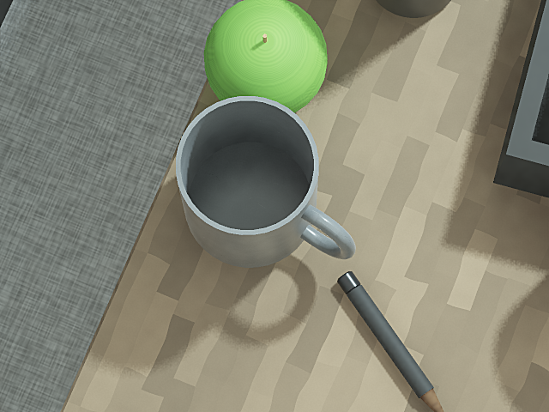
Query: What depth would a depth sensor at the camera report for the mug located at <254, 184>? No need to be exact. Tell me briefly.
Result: The depth of the mug located at <254, 184> is 4ft.
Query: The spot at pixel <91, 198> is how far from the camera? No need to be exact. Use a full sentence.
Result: Measured from the camera, the spot at pixel <91, 198> is 7ft away.
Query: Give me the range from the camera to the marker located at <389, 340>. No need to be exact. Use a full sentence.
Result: Relative to the camera, the marker located at <389, 340> sits at a depth of 4ft.
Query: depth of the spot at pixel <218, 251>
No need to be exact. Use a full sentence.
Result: The range from the camera to the spot at pixel <218, 251> is 4ft.
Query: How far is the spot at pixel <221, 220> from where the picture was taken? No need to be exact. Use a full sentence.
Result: The estimated depth of the spot at pixel <221, 220> from the camera is 4ft.
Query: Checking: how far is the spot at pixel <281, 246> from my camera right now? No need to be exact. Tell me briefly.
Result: The camera depth at the spot at pixel <281, 246> is 4ft.
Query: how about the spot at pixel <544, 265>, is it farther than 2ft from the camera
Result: Yes
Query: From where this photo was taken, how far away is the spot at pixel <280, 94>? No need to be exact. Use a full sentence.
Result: The distance between the lens and the spot at pixel <280, 94> is 4ft.
